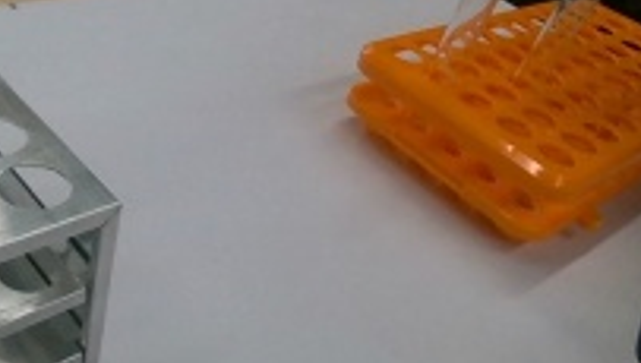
**Question:** Would you say the surface at 206,307 sits under 50 centimetres away from the camera? Yes or no?
**Answer:** yes

**Question:** Is it the surface at 64,320 or the surface at 137,190 that's farther from the camera?
**Answer:** the surface at 137,190

**Question:** Depth estimate for the surface at 266,235, please.
**Answer:** 29.4 centimetres

**Question:** what is distance of the surface at 74,99 to the camera
**Answer:** 33.0 centimetres

**Question:** Looking at this photo, what's the depth of the surface at 329,250?
**Answer:** 29.9 centimetres

